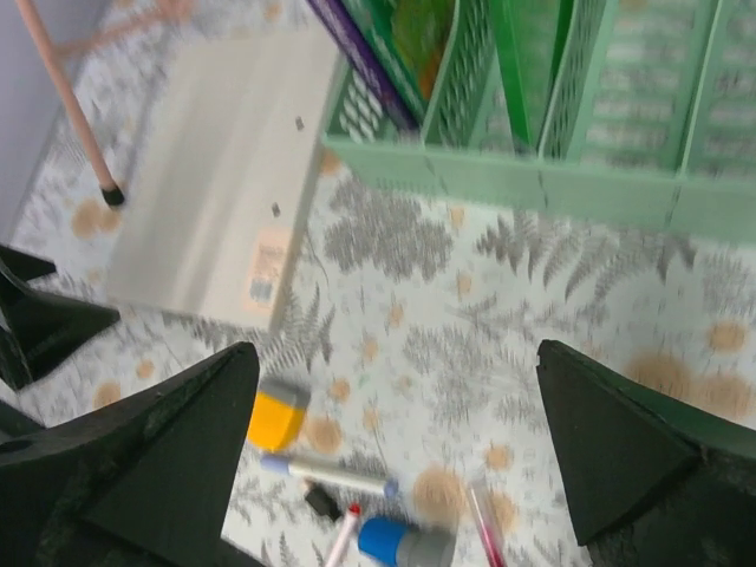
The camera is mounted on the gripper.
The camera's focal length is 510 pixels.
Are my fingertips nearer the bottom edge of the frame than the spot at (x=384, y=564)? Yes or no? no
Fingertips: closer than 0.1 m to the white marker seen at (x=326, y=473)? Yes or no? no
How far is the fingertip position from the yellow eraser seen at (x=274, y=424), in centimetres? about 30.1 cm
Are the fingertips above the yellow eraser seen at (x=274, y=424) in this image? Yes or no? yes
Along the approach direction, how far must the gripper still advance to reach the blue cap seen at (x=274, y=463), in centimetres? about 7.9 cm
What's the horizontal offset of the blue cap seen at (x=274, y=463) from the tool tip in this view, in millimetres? 103 mm left
